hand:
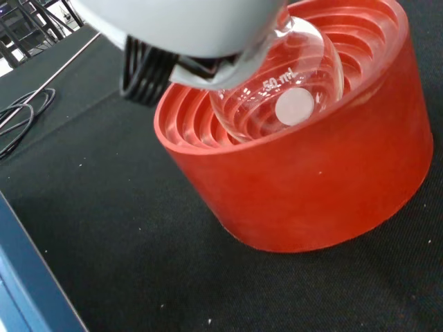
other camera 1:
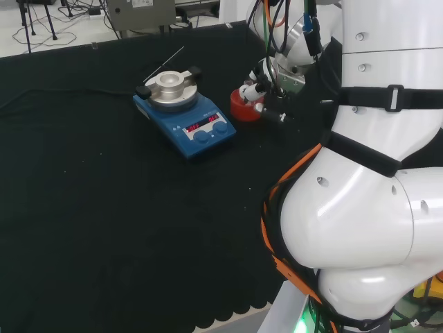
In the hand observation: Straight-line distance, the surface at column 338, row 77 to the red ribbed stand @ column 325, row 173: 3.8 centimeters.
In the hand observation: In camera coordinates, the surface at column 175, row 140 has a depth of 15.0 centimeters.
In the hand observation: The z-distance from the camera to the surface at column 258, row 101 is 14.2 centimeters.
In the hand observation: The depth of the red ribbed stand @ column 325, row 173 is 12.4 centimeters.
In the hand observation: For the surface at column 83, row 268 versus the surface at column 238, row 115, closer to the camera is the surface at column 238, row 115.
